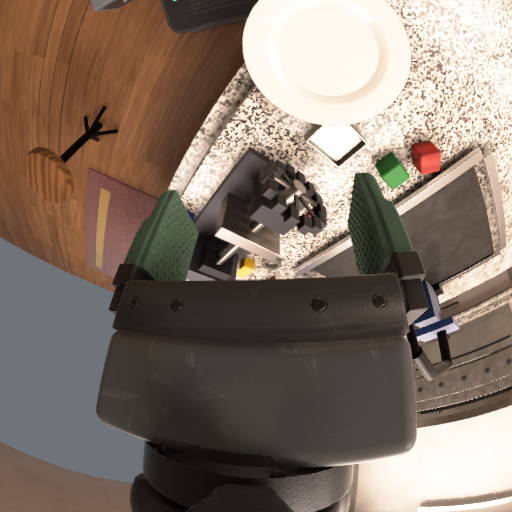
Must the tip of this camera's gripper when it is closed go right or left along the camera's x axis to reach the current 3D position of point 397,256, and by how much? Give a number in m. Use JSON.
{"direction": "right", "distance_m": 0.044}

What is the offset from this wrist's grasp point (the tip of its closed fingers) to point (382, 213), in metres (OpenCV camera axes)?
(0.046, 0.011, -0.043)

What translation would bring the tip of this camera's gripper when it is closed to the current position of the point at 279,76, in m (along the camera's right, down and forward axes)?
(0.031, -0.248, 0.158)

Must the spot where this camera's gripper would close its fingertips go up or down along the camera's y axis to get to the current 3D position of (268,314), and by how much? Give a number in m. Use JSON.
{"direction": "down", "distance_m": 0.045}

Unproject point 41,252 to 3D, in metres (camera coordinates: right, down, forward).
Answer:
(-3.386, -0.055, 2.591)

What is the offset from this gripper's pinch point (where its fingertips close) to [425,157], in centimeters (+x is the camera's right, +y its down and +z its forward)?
(31.1, -15.5, 20.1)

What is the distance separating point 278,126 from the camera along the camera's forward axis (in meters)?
0.375

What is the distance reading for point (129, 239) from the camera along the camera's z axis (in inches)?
85.64

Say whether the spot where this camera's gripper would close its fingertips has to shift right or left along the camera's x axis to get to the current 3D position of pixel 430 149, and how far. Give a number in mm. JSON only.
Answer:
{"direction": "right", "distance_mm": 326}

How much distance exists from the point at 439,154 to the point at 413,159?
0.207 feet

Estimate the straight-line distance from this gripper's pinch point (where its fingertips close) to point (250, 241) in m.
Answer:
0.322

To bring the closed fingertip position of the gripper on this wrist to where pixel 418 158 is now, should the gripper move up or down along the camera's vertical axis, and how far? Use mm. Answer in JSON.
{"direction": "up", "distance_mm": 157}

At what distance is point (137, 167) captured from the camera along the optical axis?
1481 millimetres

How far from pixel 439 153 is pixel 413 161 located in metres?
0.067

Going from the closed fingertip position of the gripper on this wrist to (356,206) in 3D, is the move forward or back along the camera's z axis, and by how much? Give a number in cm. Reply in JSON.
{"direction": "back", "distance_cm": 2.1}

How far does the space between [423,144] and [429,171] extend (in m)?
0.055

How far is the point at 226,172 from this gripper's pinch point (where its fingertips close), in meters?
0.376

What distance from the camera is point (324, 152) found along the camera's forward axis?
1.297 feet

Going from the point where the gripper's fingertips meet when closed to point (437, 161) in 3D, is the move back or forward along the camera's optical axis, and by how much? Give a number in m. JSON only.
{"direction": "forward", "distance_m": 0.200}

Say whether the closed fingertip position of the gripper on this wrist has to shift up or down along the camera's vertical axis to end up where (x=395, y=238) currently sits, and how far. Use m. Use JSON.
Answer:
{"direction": "down", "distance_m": 0.022}
